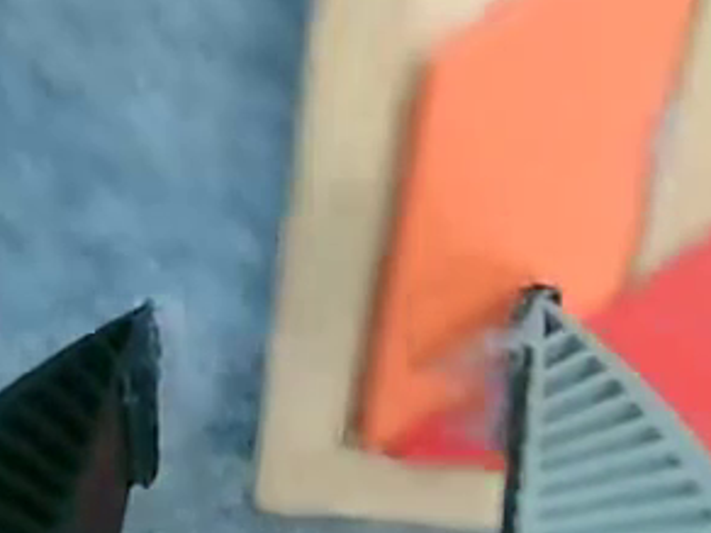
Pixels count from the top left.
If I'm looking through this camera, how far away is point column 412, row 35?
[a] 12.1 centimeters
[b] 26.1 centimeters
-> [a]
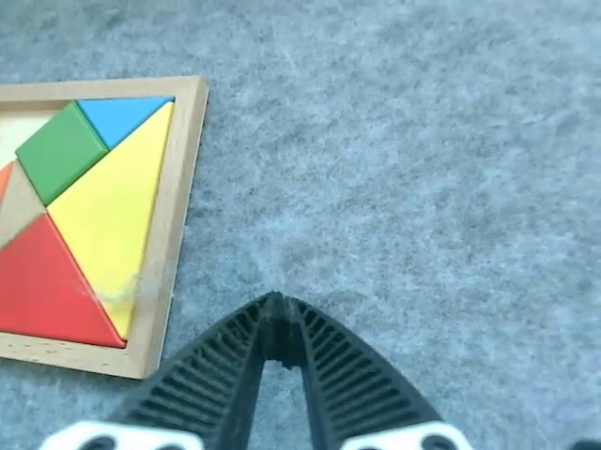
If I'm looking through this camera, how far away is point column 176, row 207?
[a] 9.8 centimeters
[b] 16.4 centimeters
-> [b]
